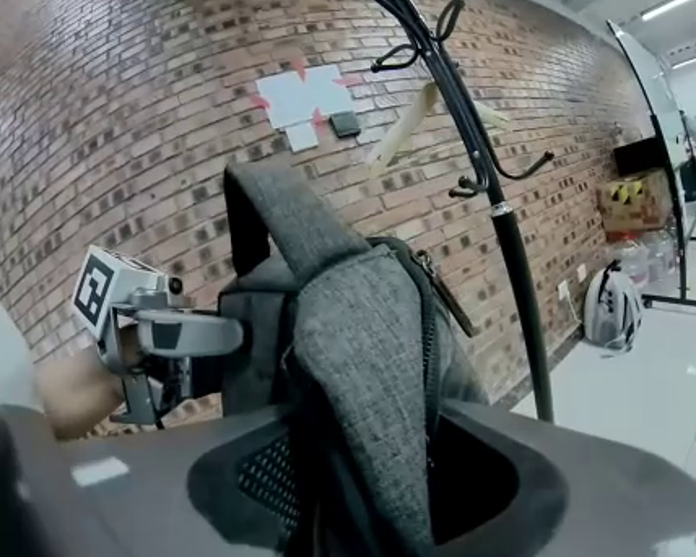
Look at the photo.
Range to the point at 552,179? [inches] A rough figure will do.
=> It's roughly 39 inches from the lens.
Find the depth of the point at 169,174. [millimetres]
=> It's roughly 675 millimetres from the lens.
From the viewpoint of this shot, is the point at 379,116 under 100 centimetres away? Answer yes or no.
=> yes
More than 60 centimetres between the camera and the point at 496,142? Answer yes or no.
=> yes
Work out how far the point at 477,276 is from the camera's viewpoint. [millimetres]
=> About 906 millimetres from the camera.
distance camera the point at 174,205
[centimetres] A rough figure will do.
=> Around 69 centimetres.
